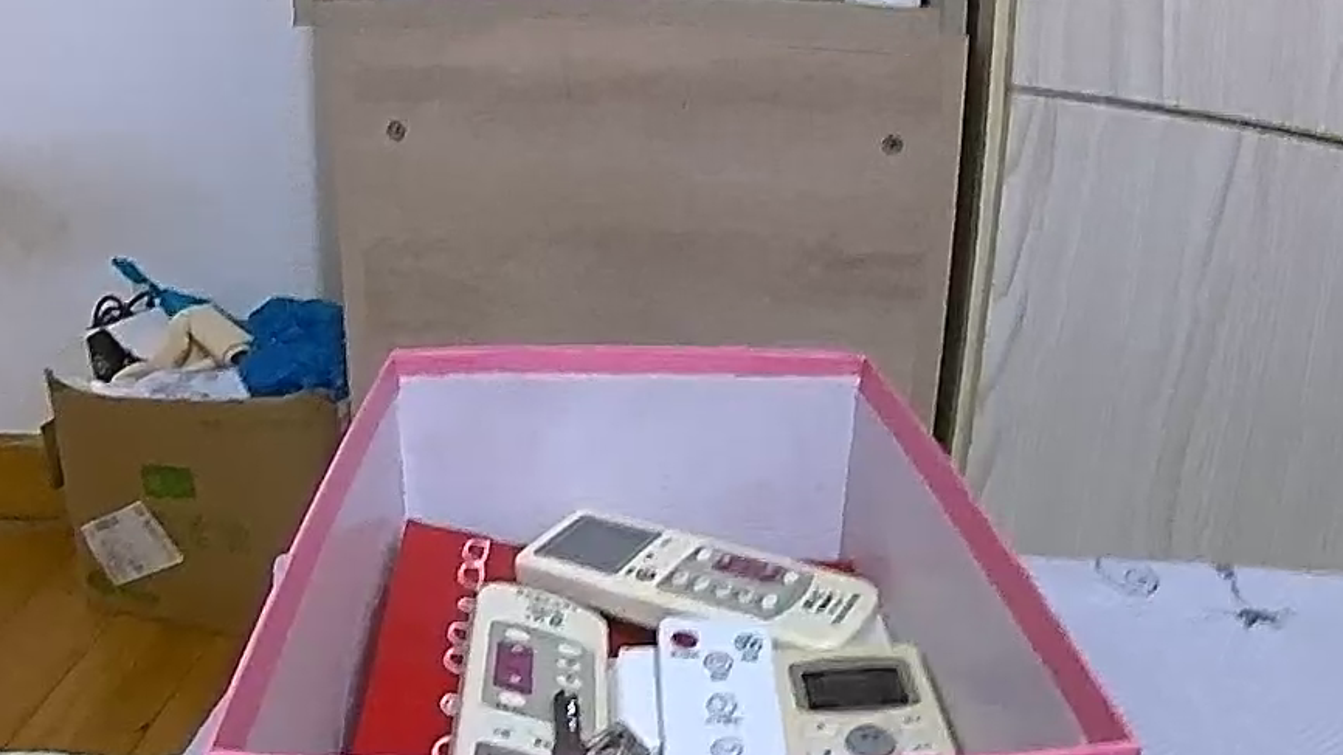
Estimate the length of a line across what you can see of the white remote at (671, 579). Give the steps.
Physical size ≈ 14.6 cm
Endpoints: (524, 549), (869, 621)
Size in the image = √((869 − 524)² + (621 − 549)²) = 352 px
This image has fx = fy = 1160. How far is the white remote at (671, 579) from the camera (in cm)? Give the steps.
Distance from the camera = focal length × physical size / size in the image = 1160 × 14.6 / 352 = 48.1 cm
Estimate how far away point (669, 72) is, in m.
0.766
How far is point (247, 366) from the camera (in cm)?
109.1
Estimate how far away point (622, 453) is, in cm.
50.9
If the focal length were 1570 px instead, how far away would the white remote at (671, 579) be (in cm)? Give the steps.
Distance from the camera = focal length × physical size / size in the image = 1570 × 14.6 / 352 = 65.1 cm
